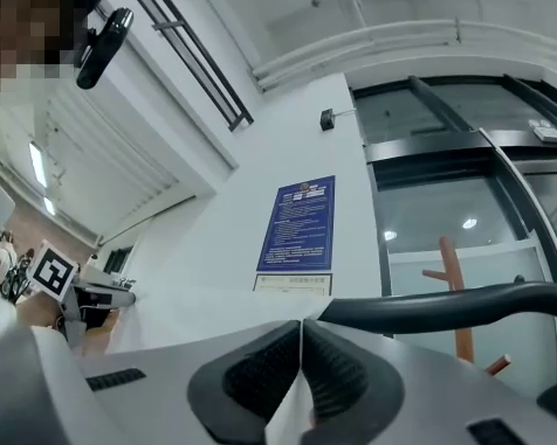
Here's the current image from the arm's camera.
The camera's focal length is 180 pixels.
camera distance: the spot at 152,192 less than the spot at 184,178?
no
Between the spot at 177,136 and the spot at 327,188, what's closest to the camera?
spot at 327,188
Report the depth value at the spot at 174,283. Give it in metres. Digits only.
0.96
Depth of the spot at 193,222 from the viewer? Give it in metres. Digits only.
1.27
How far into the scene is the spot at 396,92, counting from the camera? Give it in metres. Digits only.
1.94
